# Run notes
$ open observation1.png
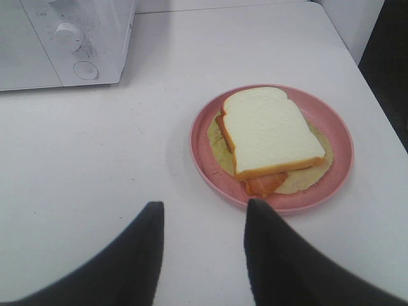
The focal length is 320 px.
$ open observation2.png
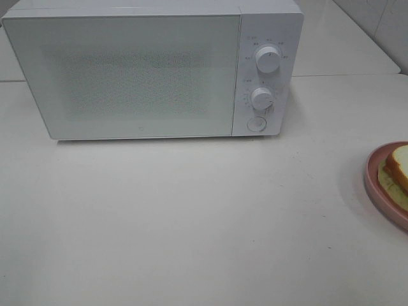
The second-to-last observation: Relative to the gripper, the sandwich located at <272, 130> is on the right.
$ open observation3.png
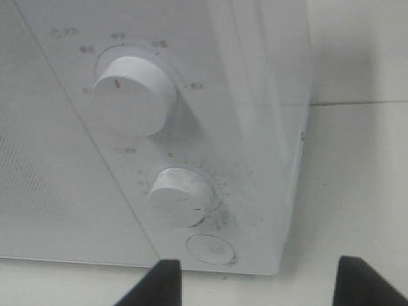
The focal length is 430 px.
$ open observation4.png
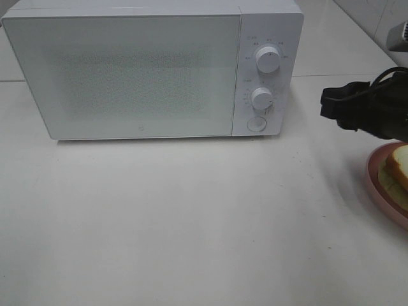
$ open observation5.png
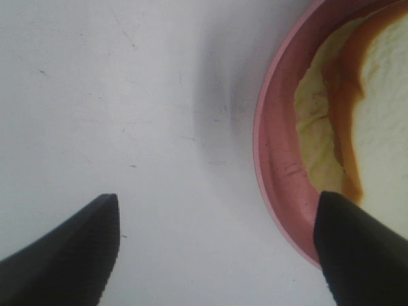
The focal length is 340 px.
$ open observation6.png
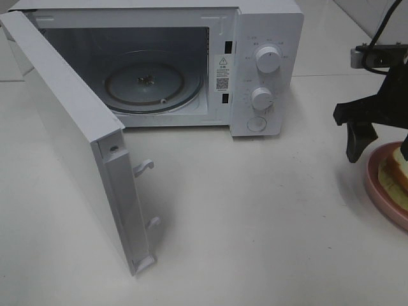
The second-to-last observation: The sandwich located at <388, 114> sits 4 in from the gripper's fingertips.
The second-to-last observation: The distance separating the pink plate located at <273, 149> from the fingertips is 4 in.
